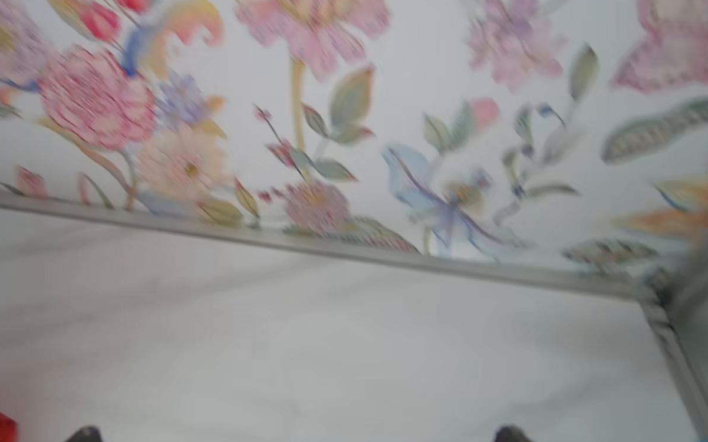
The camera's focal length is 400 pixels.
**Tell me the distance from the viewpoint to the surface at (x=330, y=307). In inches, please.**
19.0in or so.

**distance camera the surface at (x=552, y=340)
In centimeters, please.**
Close to 49.1cm.

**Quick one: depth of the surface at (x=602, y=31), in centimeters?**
It's about 39.4cm away.

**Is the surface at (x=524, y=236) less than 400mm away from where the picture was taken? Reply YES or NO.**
NO

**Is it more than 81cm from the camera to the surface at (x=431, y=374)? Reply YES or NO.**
NO

